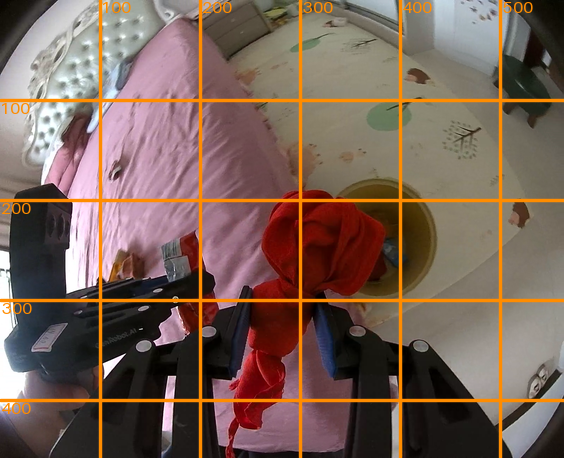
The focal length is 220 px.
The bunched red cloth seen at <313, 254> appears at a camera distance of 10 centimeters.
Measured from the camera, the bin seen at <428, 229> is 42 centimeters away.
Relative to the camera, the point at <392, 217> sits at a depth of 62 centimeters.
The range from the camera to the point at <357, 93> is 78 centimeters.
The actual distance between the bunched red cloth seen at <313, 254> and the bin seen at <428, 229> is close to 46 centimeters.
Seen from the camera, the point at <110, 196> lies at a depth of 53 centimeters.
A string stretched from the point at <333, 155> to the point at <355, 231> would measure 78 centimeters.
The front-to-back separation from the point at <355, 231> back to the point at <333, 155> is 70 centimeters.
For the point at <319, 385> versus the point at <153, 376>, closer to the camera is the point at <153, 376>.
